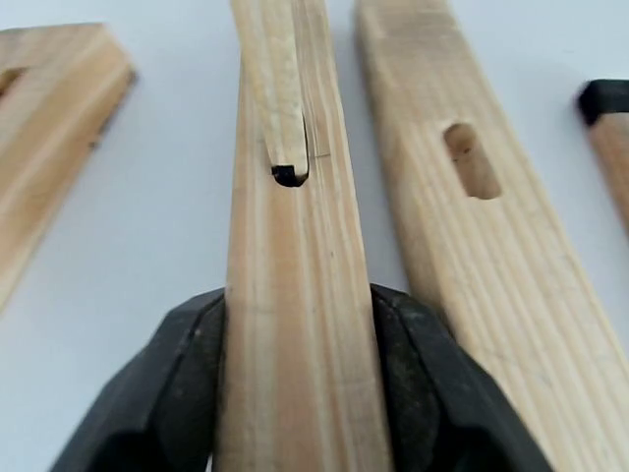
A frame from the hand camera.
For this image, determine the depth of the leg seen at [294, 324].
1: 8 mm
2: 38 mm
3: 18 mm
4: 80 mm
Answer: 4
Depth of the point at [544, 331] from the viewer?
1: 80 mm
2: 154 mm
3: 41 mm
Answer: 1
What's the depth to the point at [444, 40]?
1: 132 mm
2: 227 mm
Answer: 1
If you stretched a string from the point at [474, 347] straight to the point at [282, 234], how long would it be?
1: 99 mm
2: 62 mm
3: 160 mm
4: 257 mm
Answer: 2
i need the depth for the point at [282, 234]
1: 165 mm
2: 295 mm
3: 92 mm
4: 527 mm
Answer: 3
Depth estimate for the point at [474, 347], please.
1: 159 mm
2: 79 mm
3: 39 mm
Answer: 2
